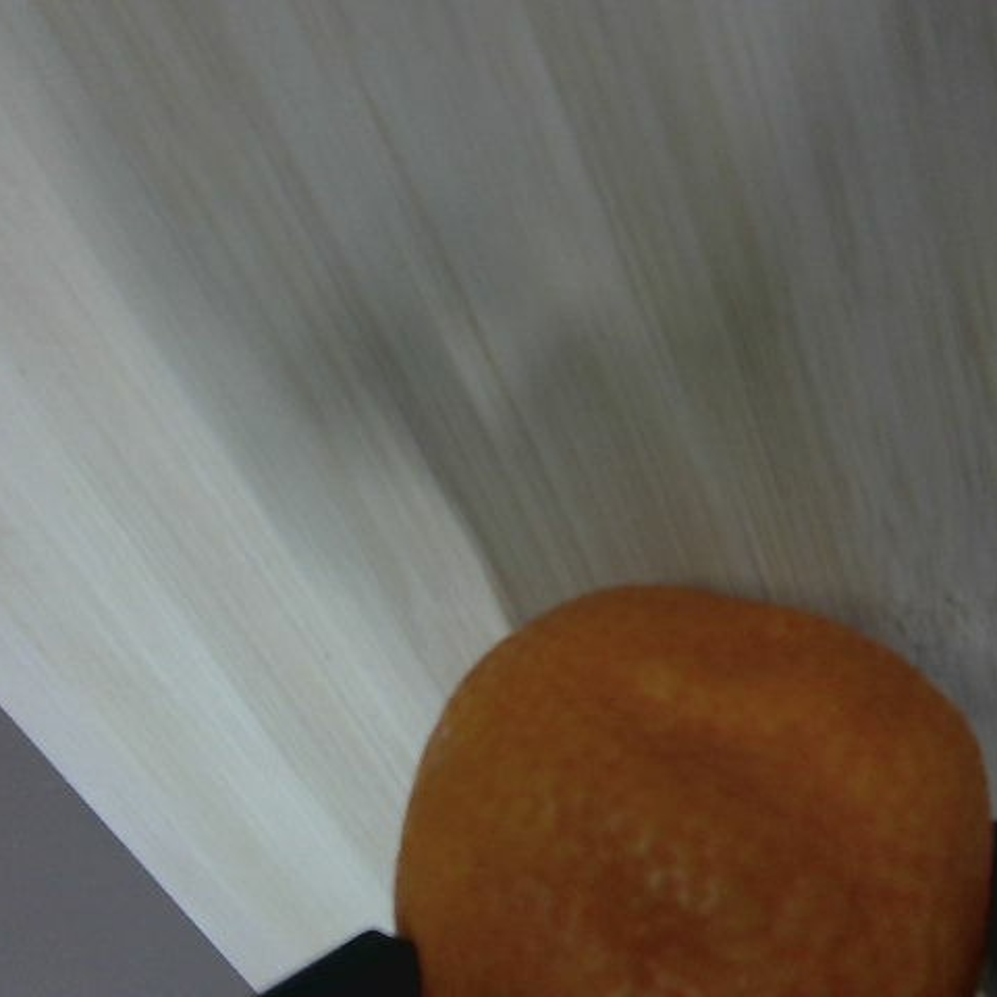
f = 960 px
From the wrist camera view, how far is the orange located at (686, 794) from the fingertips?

5 centimetres

